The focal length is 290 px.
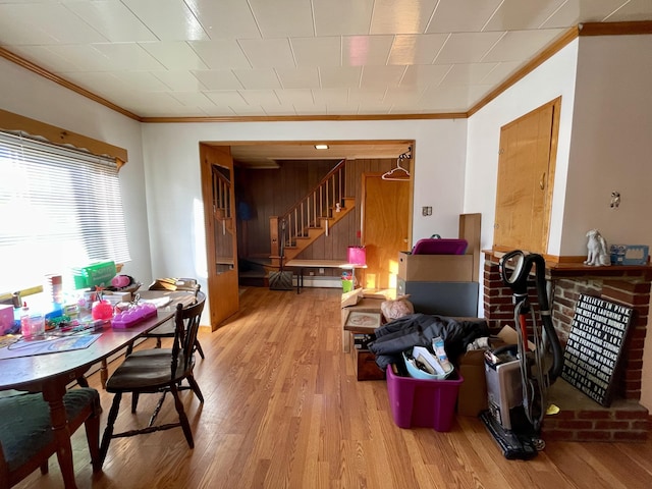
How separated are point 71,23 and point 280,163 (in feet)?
15.7

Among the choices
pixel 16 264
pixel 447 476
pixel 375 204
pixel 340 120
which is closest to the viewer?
pixel 447 476

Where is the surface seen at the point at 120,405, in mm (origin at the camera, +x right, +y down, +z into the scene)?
(-1489, 1171, 2068)

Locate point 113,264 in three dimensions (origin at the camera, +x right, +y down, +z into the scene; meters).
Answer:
(-1.80, 0.17, 2.42)

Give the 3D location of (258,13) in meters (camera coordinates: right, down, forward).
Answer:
(-0.35, -1.21, 1.49)

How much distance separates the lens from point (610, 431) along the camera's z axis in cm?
170

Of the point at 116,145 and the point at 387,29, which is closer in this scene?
the point at 387,29

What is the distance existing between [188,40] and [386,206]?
130 inches

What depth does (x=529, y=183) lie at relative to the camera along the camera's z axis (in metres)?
1.97

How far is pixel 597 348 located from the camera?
1805 mm

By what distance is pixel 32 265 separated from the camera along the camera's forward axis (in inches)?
80.5

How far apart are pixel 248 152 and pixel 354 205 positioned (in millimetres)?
2060

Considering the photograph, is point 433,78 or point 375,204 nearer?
point 433,78

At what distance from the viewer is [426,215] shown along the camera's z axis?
3.11 m

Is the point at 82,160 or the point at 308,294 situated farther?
the point at 308,294

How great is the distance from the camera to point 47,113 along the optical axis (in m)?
2.14

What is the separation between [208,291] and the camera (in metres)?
3.35

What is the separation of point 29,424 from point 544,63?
3.40 metres

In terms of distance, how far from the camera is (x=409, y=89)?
2.38m

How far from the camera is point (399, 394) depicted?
5.95ft

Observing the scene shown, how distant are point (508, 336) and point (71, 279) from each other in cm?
335

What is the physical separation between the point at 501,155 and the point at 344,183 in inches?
128

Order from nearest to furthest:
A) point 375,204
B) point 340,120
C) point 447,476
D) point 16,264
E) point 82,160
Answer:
point 447,476 → point 16,264 → point 82,160 → point 340,120 → point 375,204
